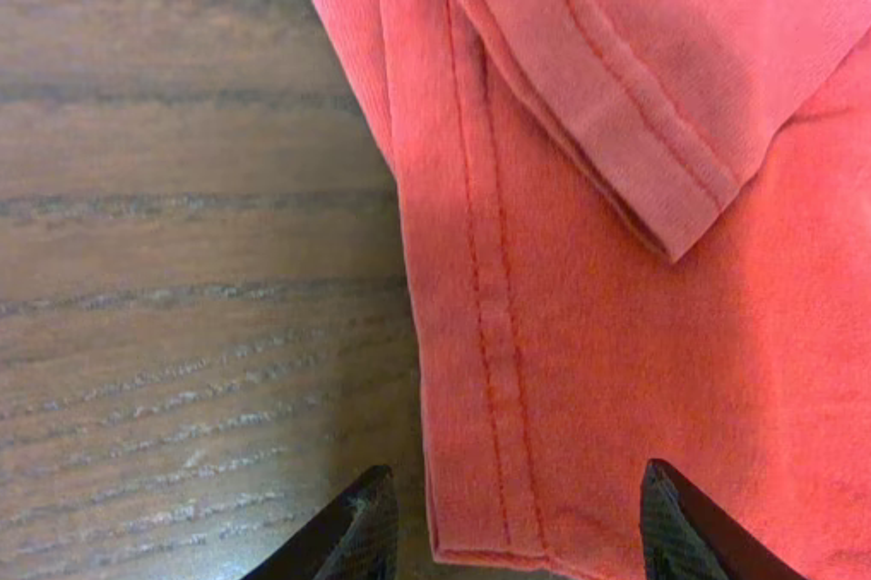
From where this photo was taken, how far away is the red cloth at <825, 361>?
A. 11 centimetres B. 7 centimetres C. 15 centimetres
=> A.
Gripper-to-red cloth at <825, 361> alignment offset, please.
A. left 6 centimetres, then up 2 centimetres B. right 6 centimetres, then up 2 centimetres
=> B.
